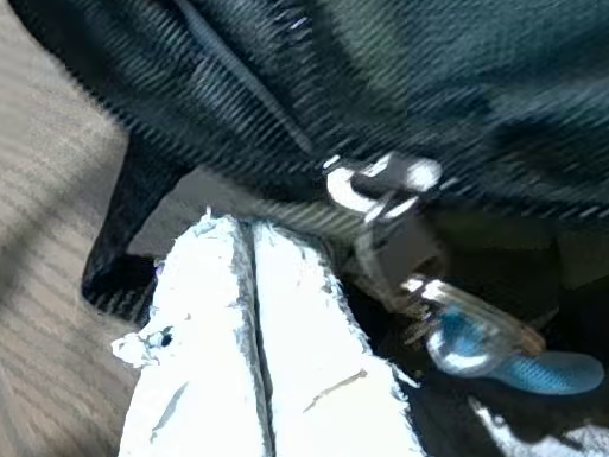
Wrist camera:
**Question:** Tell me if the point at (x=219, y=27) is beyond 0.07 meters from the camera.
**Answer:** Yes

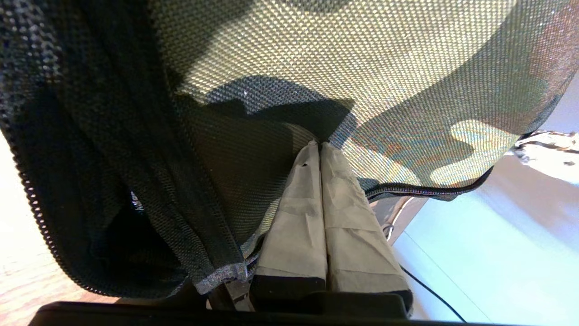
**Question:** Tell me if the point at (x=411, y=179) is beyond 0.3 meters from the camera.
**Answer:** No

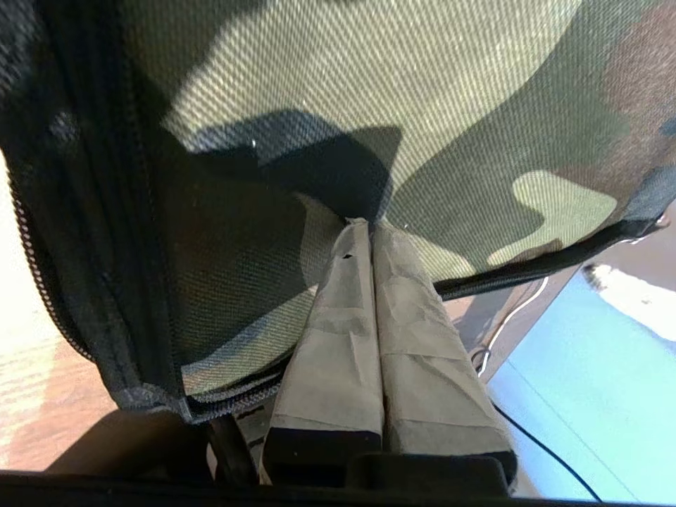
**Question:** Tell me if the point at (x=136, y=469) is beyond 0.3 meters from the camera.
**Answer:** Yes

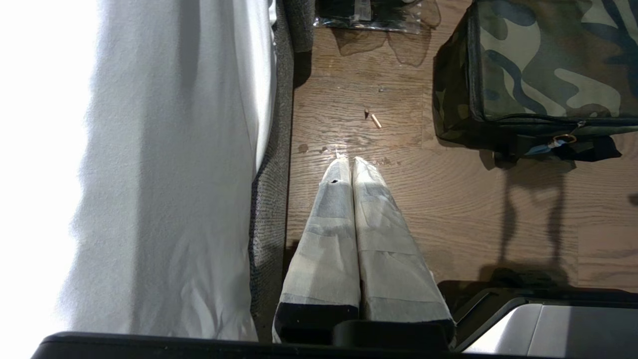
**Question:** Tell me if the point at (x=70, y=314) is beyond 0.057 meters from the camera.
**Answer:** Yes

